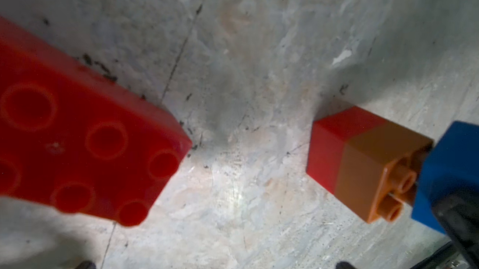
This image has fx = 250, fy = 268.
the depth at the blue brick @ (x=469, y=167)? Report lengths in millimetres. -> 93
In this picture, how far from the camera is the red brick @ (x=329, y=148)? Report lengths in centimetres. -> 12.1
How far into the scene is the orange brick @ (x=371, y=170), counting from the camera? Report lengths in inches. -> 4.2
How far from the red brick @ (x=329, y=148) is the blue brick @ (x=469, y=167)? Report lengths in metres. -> 0.049
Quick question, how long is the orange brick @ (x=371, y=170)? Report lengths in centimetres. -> 4.5
